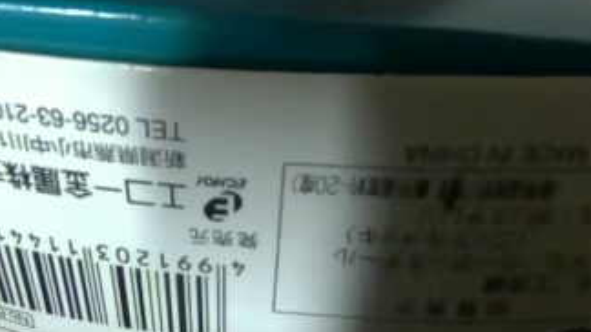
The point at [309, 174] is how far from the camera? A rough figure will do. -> 2 inches
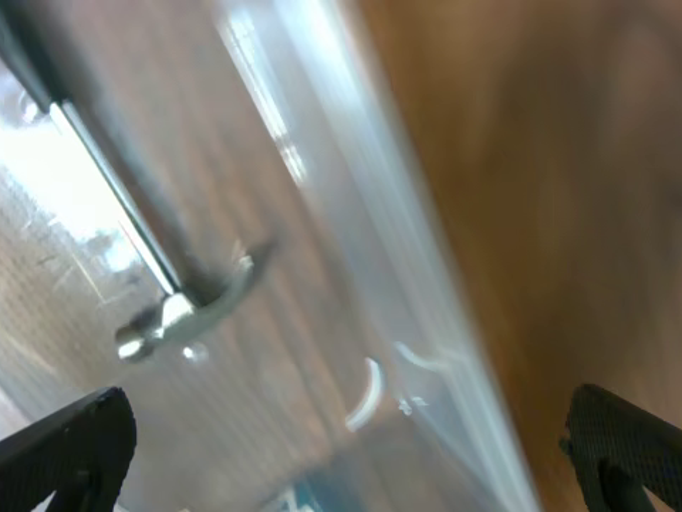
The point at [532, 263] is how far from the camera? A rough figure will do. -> 10 inches
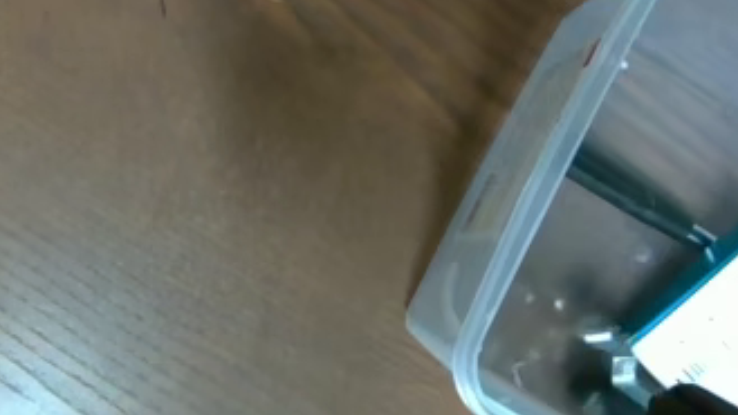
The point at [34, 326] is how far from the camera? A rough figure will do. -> 11 inches
